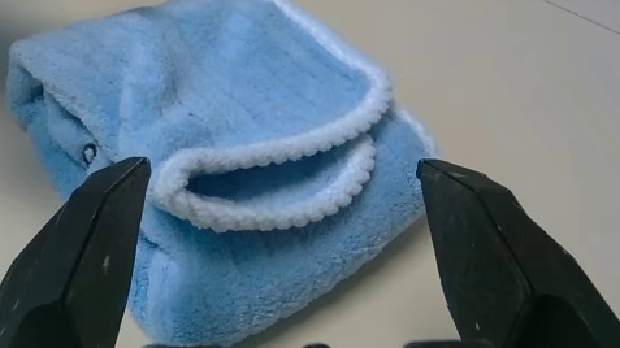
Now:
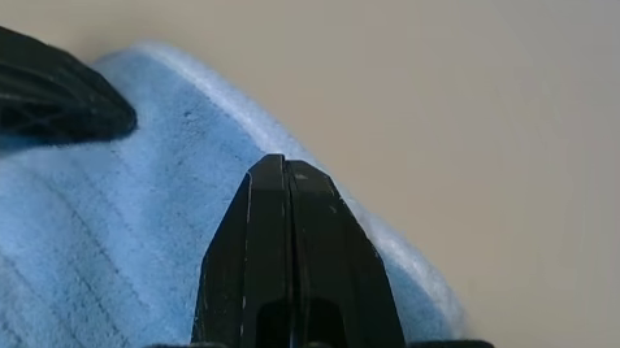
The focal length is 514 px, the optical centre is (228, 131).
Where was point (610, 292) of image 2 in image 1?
[569, 218]
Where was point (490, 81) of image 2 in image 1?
[501, 73]
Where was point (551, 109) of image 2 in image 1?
[548, 99]
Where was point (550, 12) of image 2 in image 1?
[562, 37]
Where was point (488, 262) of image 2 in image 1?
hidden
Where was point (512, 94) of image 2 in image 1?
[518, 84]
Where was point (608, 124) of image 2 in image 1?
[594, 117]
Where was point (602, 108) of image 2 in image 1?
[591, 106]
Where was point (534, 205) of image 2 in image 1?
[520, 156]
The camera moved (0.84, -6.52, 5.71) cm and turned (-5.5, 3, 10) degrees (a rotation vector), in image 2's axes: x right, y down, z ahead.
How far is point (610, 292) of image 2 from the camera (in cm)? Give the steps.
Same point in image 1: (569, 218)
Lens distortion: small
Without the rotation = (569, 218) rotated by (5.5, -3, -10) degrees = (535, 110)
Disparity in y = 110 - 292 = -182 px
Pixels from centre = 110 - 131 = -21 px
Depth = (focal length * move down - pixels from centre * move ahead) / disparity = (514 * (-6.52) - (-21) * 5.71) / (-182) = (-3351.28 - (-119.91)) / (-182) = -3231.37 / (-182) = 17.8 cm
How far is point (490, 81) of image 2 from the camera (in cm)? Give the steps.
Same point in image 1: (501, 73)
Lens distortion: small
Without the rotation = (501, 73) rotated by (5.5, -3, -10) degrees = (454, -20)
Disparity in y = -20 - 81 = -101 px
Pixels from centre = -20 - 131 = -151 px
Depth = (focal length * move down - pixels from centre * move ahead) / disparity = (514 * (-6.52) - (-151) * 5.71) / (-101) = (-3351.28 - (-862.21)) / (-101) = -2489.07 / (-101) = 24.6 cm
